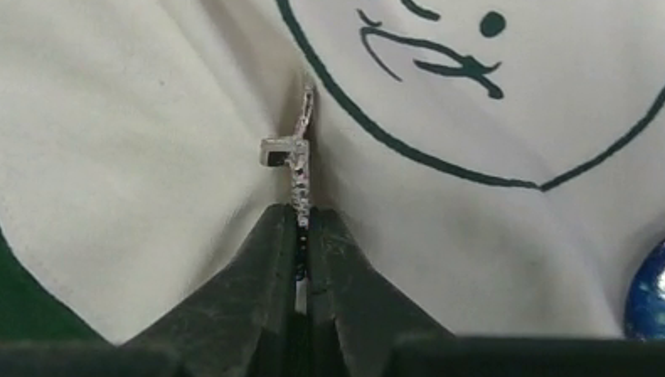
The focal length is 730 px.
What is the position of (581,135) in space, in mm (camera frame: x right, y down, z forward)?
(51, -11, 152)

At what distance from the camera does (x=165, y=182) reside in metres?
0.17

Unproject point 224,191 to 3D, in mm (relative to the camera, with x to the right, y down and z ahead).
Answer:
(-25, 0, 168)

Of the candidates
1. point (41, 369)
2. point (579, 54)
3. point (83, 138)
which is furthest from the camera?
point (83, 138)

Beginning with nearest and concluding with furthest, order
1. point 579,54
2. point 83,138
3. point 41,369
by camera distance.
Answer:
point 41,369
point 579,54
point 83,138

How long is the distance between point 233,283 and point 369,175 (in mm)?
67

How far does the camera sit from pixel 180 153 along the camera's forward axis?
0.17 metres

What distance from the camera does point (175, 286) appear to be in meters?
0.18

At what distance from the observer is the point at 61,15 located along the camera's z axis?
0.534ft

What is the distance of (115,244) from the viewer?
0.18 meters

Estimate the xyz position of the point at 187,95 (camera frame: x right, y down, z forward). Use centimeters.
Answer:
(-3.3, -2.1, 16.3)

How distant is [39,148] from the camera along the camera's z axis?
0.17m

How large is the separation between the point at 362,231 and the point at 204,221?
3.7 cm

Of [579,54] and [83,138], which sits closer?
[579,54]

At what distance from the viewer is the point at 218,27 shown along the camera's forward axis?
157mm

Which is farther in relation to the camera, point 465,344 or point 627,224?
point 627,224

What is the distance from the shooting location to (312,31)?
15.6cm

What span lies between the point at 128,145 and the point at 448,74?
0.248 feet

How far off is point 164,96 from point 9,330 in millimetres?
82

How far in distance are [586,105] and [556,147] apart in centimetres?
1.1

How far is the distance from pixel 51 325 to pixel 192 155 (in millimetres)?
65

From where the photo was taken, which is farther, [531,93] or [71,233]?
[71,233]

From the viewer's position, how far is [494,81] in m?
0.15
